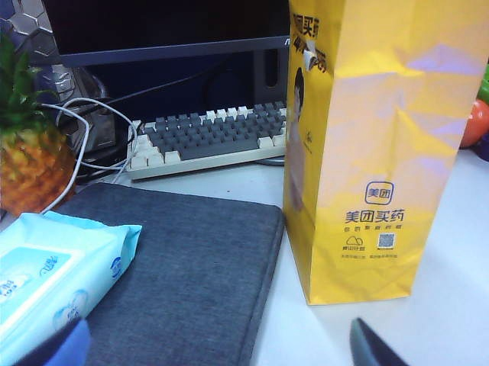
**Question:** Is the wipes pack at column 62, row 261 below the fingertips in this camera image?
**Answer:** no

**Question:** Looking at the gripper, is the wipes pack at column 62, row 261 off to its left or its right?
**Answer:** left

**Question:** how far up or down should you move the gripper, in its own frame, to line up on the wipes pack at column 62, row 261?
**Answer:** down: 11.7 cm

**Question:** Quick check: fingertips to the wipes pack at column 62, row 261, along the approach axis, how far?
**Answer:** 15.5 cm

